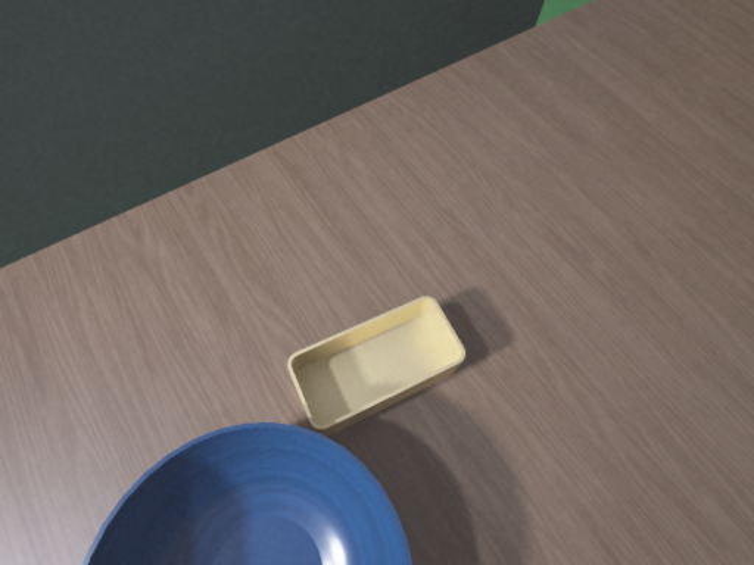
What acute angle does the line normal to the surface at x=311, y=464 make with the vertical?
56°

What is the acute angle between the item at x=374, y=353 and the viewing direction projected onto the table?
59°

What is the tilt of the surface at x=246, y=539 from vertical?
90°

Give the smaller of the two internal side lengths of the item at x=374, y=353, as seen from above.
5.5 centimeters

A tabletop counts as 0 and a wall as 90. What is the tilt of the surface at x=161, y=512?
58°

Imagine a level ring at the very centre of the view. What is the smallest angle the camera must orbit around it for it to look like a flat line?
64°

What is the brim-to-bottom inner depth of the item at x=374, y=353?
3.5 centimeters

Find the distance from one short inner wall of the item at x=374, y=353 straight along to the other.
12.1 centimeters

